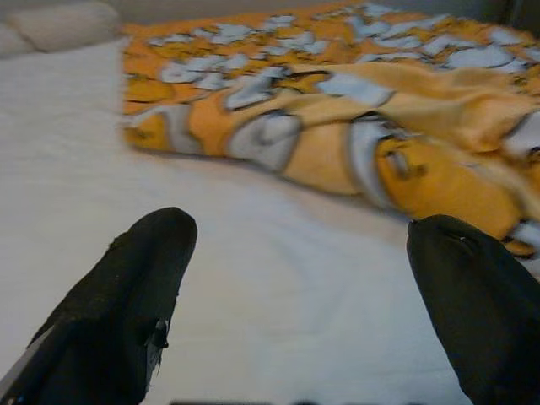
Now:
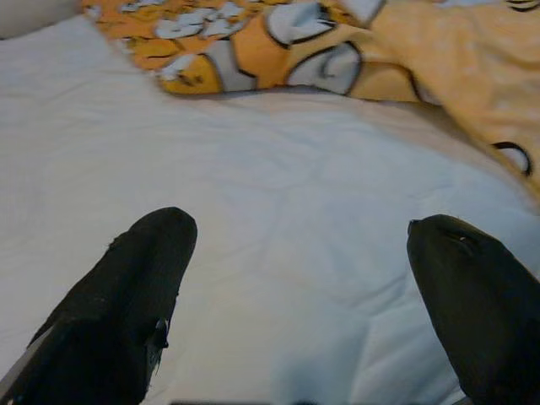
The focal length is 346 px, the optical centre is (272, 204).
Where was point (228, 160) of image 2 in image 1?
hidden
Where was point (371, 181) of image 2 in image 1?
[245, 291]
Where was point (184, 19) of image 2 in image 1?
[192, 64]
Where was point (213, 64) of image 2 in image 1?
[167, 122]
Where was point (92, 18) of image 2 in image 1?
[122, 47]
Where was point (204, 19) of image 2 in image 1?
[208, 68]
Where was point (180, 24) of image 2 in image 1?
[184, 69]
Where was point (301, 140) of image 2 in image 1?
[209, 223]
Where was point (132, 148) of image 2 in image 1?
[63, 195]
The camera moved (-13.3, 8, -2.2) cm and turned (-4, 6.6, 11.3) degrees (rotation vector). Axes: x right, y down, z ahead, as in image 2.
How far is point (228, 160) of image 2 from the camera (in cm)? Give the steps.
In image 1: hidden, so can't triangulate
Depth by eye ≈ 36.1 cm
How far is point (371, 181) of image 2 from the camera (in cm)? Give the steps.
In image 1: (245, 291)
Lens distortion: small
With the camera's turn undone = (245, 291) rotated by (4, -6.6, -11.3) degrees = (221, 274)
Shift in x = 221 - 371 = -150 px
Pixels from centre = 221 - 272 = -51 px
Depth = (focal length * move right - pixels from centre * move ahead) / shift = (346 * (-13.3) - (-51) * (-2.2)) / (-150) = (-4601.8 - 112.2) / (-150) = -4714 / (-150) = 31.4 cm
